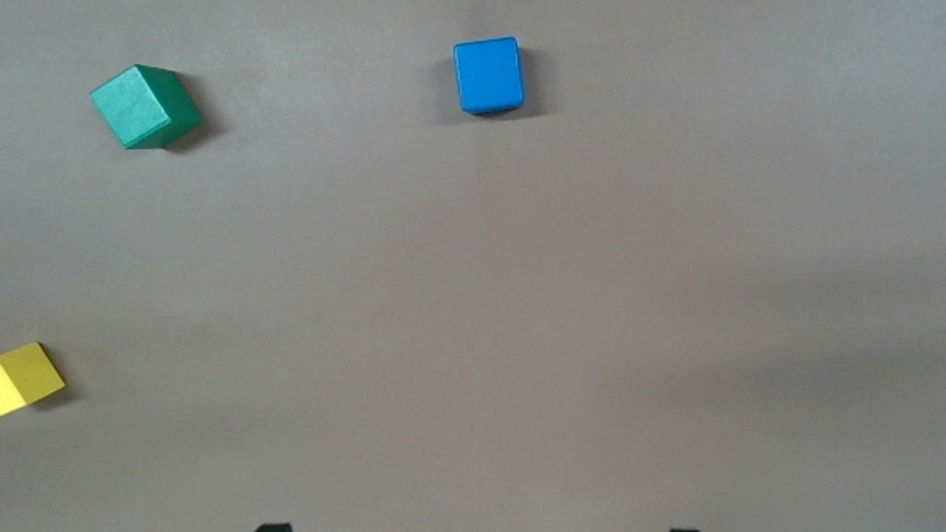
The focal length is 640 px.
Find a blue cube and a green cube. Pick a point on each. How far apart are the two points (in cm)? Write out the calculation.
Blue cube: at (488, 74), depth ≈ 48.1 cm
Green cube: at (146, 105), depth ≈ 49.9 cm
Difference in the image plane ≈ 27.3 cm
Depth difference = 49.9 − 48.1 = 1.8 cm
Total distance = √(difference in the image plane² + depth difference²) = √(27.3² + 1.8²) = 27.4 cm
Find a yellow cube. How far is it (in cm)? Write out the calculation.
Location: (28, 376)
Edges: (14, 351), (34, 403)
Size in the image = √((34 − 14)² + (403 − 351)²) = 56 px
Actual size ≈ 5.2 cm
Depth = focal length × actual size / size in the image = 640 × 5.2 / 56 = 59.4 cm
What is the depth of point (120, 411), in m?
0.626
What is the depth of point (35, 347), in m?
0.605
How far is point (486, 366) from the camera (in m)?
0.602
